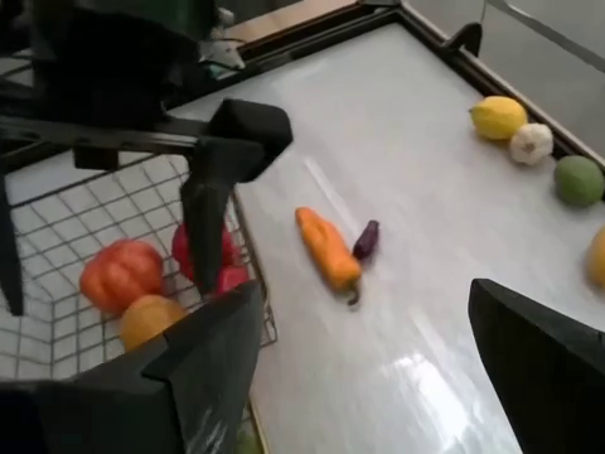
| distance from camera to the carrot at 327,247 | 17.4 in |
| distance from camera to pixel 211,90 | 27.9 in |
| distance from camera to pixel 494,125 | 19.8 in |
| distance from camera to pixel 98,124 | 8.1 in |
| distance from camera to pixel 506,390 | 3.3 in |
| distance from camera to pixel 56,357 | 18.3 in |
